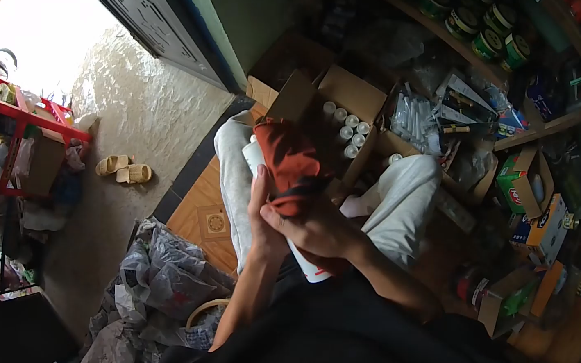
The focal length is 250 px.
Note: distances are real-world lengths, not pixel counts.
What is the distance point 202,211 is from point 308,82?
0.719 metres

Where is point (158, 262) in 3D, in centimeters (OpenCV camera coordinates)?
(-53.6, 34.4, 89.7)

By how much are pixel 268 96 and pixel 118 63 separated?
111.0 centimetres

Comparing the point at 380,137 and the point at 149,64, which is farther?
the point at 149,64

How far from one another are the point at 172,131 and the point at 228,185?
2.574ft

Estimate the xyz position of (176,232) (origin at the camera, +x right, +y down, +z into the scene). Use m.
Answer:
(-0.530, 0.248, 1.077)

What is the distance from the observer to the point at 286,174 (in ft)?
0.994

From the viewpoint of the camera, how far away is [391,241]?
1.818 feet

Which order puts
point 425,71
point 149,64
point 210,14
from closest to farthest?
point 210,14, point 425,71, point 149,64

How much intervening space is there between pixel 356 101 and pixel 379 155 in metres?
0.243

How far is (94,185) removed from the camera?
3.676ft

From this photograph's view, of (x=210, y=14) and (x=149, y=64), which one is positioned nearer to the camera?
(x=210, y=14)

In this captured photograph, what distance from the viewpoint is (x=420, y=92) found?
2.862 ft

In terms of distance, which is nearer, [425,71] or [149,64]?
[425,71]

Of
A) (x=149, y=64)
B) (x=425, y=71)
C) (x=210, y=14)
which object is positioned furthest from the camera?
(x=149, y=64)

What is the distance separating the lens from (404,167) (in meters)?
0.698

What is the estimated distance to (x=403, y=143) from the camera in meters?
0.883

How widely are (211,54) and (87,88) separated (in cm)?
113.2

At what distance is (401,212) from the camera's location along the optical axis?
59.6cm

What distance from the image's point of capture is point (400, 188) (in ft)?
2.120

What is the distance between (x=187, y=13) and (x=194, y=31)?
9.0 centimetres

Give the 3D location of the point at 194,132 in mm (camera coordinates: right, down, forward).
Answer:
(-473, -235, 1157)

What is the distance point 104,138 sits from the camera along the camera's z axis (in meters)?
1.169
